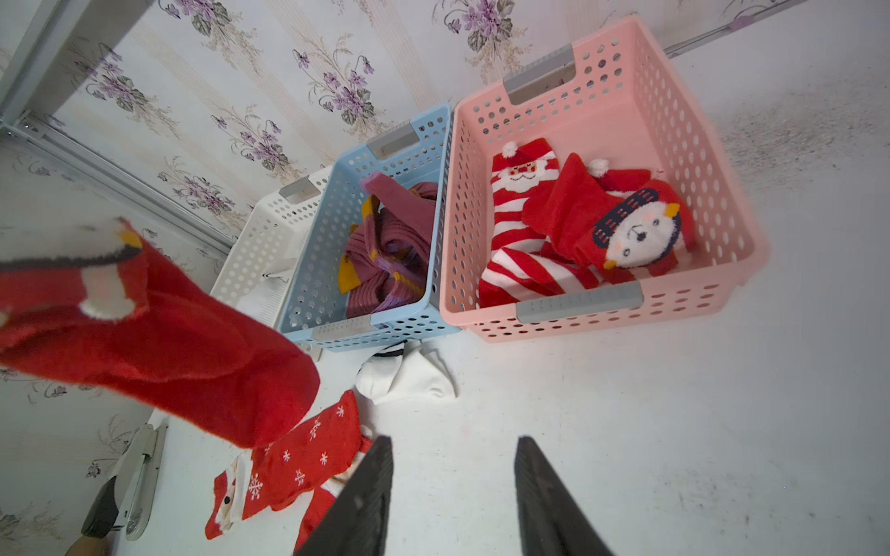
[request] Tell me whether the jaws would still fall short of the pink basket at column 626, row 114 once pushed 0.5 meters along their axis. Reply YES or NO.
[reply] NO.
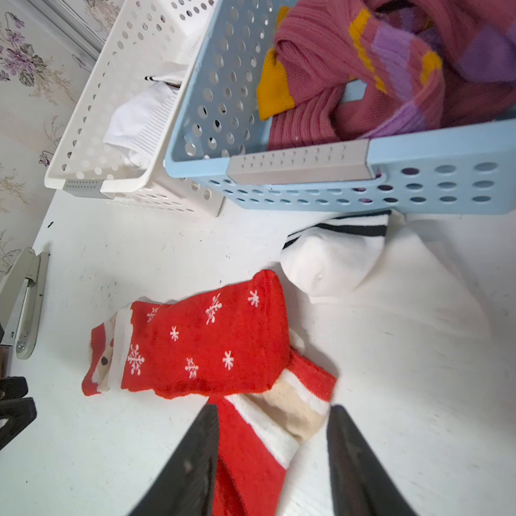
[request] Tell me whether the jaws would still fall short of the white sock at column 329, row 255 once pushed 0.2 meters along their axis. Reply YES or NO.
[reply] NO.
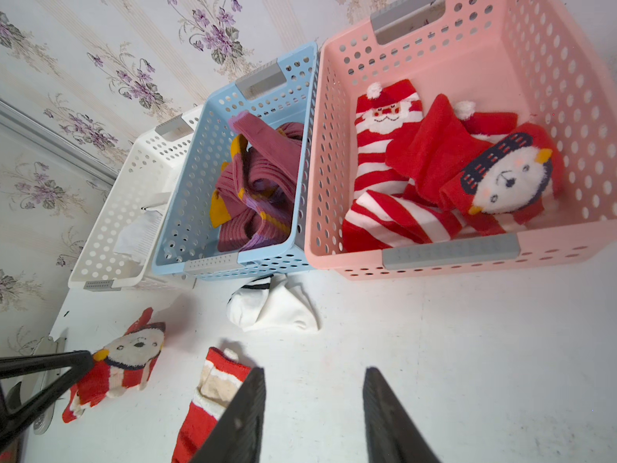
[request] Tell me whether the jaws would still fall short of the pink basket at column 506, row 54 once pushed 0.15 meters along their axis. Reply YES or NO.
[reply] YES.
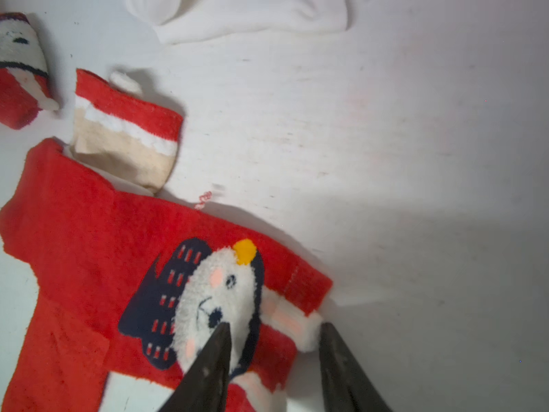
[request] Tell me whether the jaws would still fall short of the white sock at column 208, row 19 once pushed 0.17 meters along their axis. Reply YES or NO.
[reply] NO.
